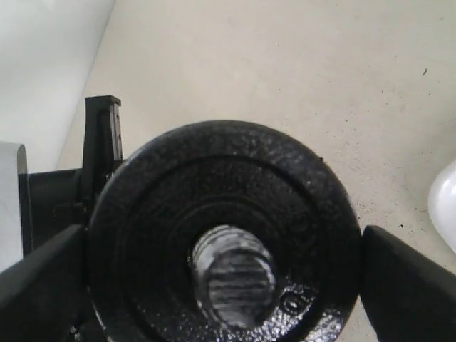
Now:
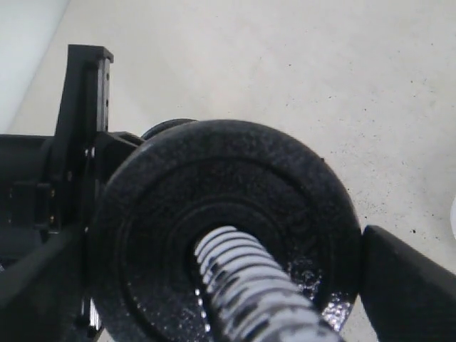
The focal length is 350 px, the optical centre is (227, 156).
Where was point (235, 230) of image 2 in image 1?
moved
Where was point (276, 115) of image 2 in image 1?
hidden
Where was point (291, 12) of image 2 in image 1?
[275, 43]
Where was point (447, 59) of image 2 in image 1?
[410, 67]
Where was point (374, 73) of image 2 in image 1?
[350, 87]
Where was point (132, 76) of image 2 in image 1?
[150, 116]
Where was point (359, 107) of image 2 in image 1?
[341, 119]
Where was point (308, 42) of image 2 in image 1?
[293, 67]
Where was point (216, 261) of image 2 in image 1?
moved
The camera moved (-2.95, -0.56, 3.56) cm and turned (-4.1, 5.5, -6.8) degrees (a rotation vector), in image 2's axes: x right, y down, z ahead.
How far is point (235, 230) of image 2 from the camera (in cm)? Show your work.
Match in image 1: it moved, so can't triangulate
Estimated depth ≈ 10.3 cm
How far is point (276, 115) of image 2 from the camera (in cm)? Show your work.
Match in image 1: hidden, so can't triangulate
Estimated depth ≈ 32.9 cm
